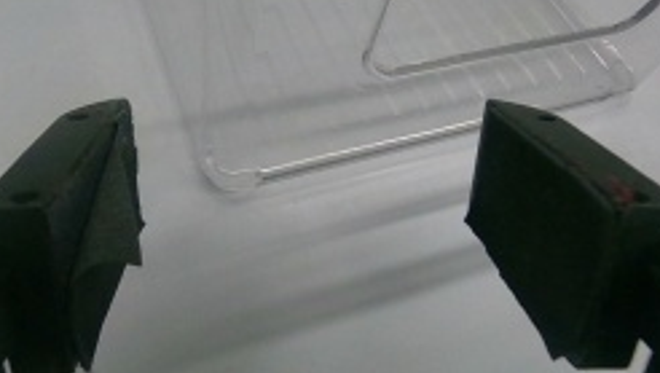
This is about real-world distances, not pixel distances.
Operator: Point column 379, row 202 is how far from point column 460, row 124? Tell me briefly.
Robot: Roughly 0.040 m.
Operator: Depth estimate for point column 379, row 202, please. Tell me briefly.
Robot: Somewhere near 0.165 m.
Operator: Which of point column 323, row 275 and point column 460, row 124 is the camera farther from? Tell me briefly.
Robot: Point column 460, row 124 is the more distant one.
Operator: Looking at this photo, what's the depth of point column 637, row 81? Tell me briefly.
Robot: It's about 0.210 m away.
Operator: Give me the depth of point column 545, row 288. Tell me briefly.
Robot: I'd say 0.094 m.
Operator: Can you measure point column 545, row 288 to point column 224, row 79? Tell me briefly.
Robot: ~0.071 m
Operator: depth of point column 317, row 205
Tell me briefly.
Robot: Close to 0.160 m.
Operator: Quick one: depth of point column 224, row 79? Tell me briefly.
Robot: Looks like 0.117 m.
